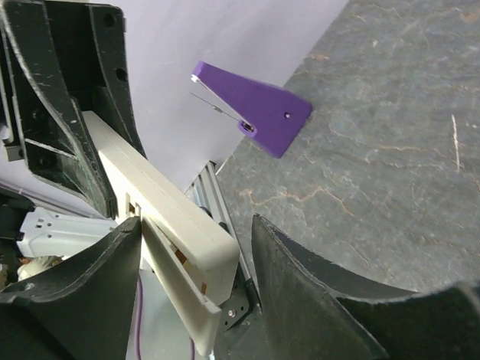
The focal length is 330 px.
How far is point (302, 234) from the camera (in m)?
0.470
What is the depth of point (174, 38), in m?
0.643
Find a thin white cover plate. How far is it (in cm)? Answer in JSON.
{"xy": [183, 295], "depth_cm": 13.3}
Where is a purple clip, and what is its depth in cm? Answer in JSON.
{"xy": [269, 111], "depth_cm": 55.0}
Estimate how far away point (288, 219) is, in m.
0.506
